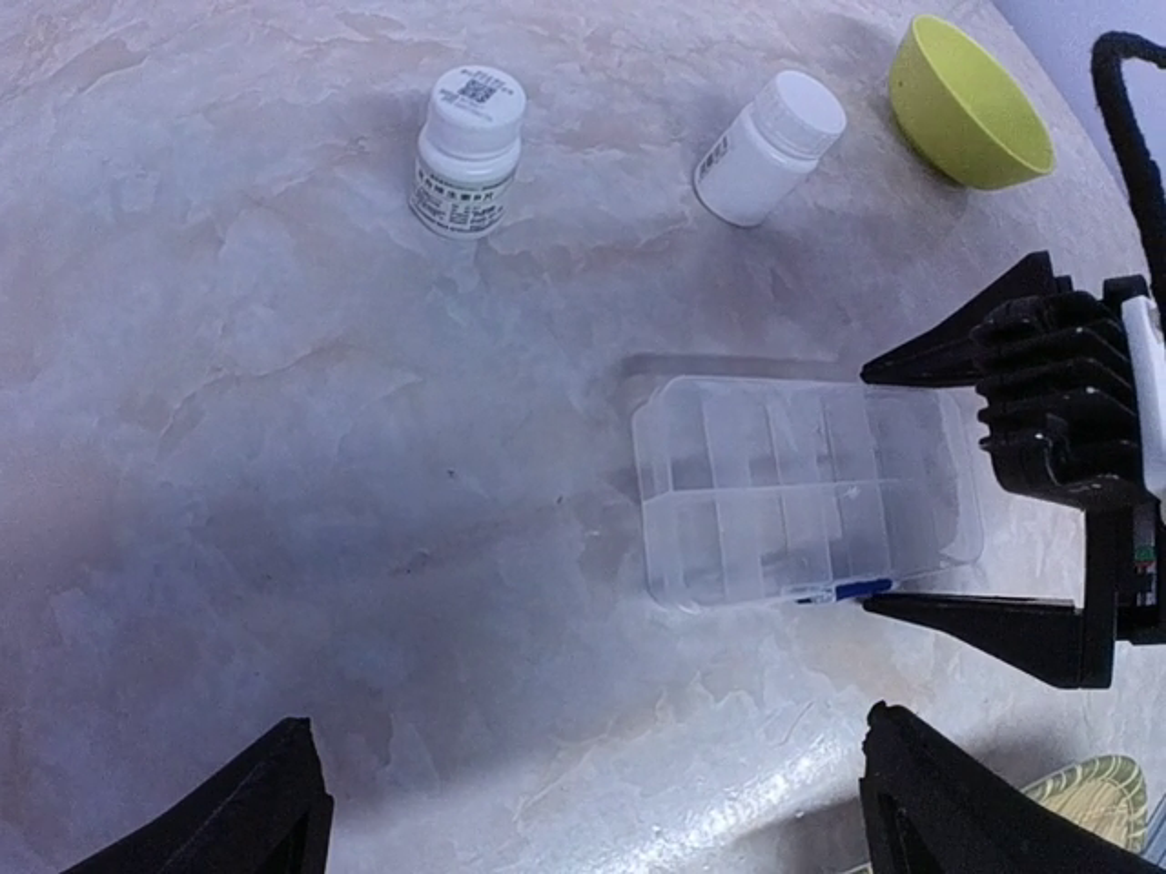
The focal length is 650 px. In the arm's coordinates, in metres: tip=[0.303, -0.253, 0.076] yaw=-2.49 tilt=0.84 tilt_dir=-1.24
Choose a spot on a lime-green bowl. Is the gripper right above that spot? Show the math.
Lime-green bowl: pixel (966, 113)
Spot straight below the gripper: (503, 715)
Offset right in the picture ≈ 0.198 m
Offset up in the picture ≈ 0.239 m
Picture right, in the arm's axes = (cos(yaw), sin(yaw)) = (cos(-2.49), sin(-2.49)) = (-0.795, -0.606)
Picture up, in the arm's axes = (-sin(yaw), cos(yaw)) = (0.606, -0.795)
Move = offset right × picture right + offset up × picture up = 0.198 × (-0.795, -0.606) + 0.239 × (0.606, -0.795) = (-0.013, -0.310) m
Target = tip + move = (0.303, -0.253) + (-0.013, -0.310) = (0.290, -0.563) m
Distance to move = √((-0.013)² + (-0.310)²) = 0.310 m
Lined up (within 0.02 m)? 0.310 ≥ 0.02, so no
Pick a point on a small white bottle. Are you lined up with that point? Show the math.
Small white bottle: pixel (775, 144)
Spot straight below the gripper: (503, 715)
Offset right in the picture ≈ 0.076 m
Offset up in the picture ≈ 0.170 m
Picture right, in the arm's axes = (cos(yaw), sin(yaw)) = (cos(-2.49), sin(-2.49)) = (-0.795, -0.606)
Picture up, in the arm's axes = (-sin(yaw), cos(yaw)) = (0.606, -0.795)
Move = offset right × picture right + offset up × picture up = 0.076 × (-0.795, -0.606) + 0.170 × (0.606, -0.795) = (0.043, -0.181) m
Target = tip + move = (0.303, -0.253) + (0.043, -0.181) = (0.346, -0.434) m
Distance to move = √(0.043² + (-0.181)²) = 0.186 m
Lined up (within 0.02 m)? 0.186 ≥ 0.02, so no
